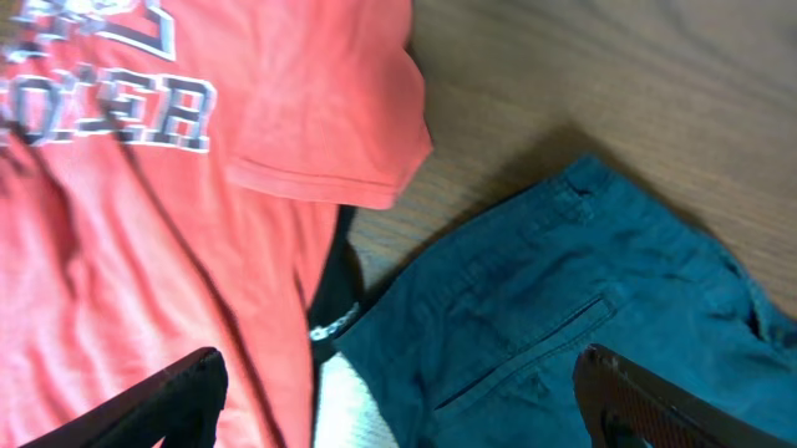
Sorting detections by x descending, would the T-shirt at (212,117) come after or before an object sitting exactly at the image centre?
A) after B) before
A
After mirroring the image left-to-right, is the T-shirt at (212,117) on the right or left side?
A) left B) right
B
